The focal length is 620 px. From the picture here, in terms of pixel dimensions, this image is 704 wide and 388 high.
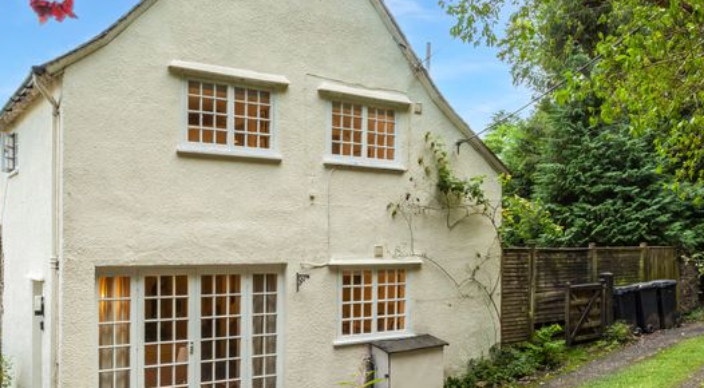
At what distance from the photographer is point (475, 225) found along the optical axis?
41.4ft

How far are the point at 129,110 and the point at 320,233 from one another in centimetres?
368

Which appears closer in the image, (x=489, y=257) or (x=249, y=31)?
(x=249, y=31)

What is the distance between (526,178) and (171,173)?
1718cm

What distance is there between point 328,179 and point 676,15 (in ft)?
19.9

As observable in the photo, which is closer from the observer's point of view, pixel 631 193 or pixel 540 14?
pixel 540 14

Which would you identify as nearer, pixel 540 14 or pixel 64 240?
pixel 64 240

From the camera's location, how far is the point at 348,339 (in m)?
10.9

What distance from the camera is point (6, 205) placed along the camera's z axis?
38.0 ft

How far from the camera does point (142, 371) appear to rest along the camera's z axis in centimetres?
907

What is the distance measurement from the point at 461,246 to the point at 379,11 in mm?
4833

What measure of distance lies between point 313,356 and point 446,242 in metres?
3.54

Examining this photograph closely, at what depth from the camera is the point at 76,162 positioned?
8.69m

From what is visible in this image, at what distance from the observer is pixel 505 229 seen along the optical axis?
53.8 feet

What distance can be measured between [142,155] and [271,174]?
2.05 m

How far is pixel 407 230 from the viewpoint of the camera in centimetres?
1172

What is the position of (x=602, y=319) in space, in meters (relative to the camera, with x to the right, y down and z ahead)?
(6.16, 3.08, 15.15)

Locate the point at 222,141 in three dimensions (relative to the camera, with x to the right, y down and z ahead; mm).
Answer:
(-2080, -849, 10006)

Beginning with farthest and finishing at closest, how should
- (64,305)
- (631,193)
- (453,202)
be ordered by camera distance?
(631,193) > (453,202) > (64,305)

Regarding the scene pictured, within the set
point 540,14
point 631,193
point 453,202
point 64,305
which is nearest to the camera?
point 64,305

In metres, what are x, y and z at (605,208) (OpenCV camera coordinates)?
(8.17, 0.46, 19.93)

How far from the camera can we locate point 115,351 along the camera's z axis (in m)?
8.95

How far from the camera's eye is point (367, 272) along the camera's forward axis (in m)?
11.4
